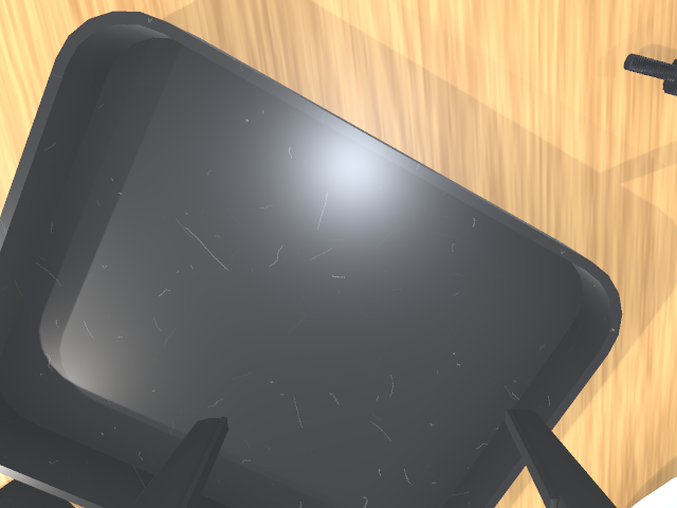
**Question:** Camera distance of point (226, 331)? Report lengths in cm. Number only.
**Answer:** 21.6

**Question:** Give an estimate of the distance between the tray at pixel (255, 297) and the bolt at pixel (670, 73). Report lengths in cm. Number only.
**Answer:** 18.4

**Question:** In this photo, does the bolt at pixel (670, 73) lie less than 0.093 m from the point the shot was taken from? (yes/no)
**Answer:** no

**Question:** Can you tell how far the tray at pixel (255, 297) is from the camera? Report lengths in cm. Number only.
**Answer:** 21.1

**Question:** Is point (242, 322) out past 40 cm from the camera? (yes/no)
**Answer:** no

